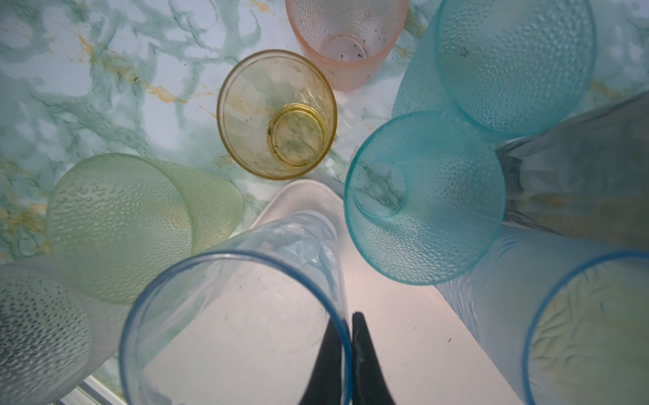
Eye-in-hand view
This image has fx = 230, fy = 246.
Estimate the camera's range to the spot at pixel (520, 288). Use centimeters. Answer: 9.9 cm.
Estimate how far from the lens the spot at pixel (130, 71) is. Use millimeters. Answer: 207 mm.
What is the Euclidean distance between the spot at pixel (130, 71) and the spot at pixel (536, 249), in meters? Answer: 0.331 m.
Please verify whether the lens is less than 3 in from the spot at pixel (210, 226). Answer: No.
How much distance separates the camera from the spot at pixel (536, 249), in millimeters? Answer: 109 mm.
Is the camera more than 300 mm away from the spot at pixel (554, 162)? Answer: No.
